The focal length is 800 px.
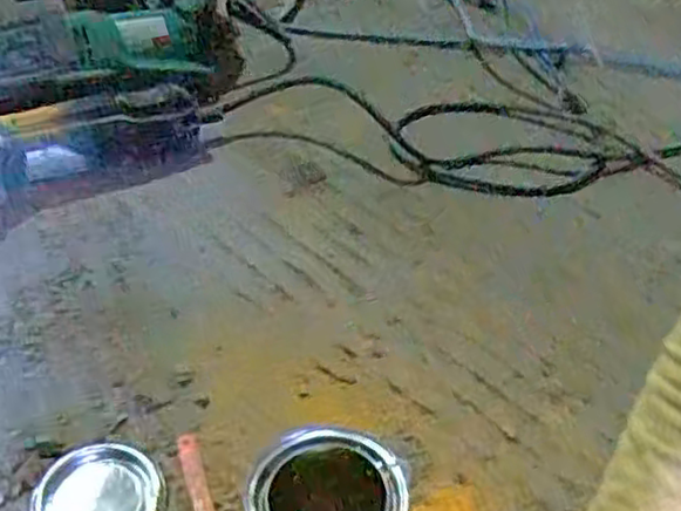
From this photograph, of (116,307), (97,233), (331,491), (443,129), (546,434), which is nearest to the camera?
(331,491)

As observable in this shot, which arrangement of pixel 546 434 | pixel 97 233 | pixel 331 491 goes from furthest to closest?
pixel 97 233
pixel 546 434
pixel 331 491

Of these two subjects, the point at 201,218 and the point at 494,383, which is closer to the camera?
the point at 494,383

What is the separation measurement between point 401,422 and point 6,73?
1.733 ft

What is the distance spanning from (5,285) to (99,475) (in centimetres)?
21.5

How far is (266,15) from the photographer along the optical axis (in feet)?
3.22

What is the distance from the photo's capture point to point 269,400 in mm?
587

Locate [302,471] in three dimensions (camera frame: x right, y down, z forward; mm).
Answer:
(-20, 114, 436)

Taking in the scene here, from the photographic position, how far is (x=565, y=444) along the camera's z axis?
0.57 metres

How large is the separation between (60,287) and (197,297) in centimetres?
11.0

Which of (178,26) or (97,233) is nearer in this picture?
(97,233)

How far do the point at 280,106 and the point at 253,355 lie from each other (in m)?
0.31

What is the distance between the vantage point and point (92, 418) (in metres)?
0.56

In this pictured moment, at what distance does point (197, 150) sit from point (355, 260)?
0.652 feet

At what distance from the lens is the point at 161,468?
1.766 ft

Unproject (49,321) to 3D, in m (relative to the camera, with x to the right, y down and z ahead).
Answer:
(-0.226, 0.050, 0.634)

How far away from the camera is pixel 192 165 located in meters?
0.79

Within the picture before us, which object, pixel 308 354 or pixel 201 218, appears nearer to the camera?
pixel 308 354

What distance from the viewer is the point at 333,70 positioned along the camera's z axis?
1.05 meters

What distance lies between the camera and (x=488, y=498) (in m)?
0.54

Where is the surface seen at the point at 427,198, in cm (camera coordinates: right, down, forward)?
(8.8, -5.8, 80.6)

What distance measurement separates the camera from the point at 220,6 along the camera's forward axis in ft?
2.97

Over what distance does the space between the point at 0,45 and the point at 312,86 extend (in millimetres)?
314
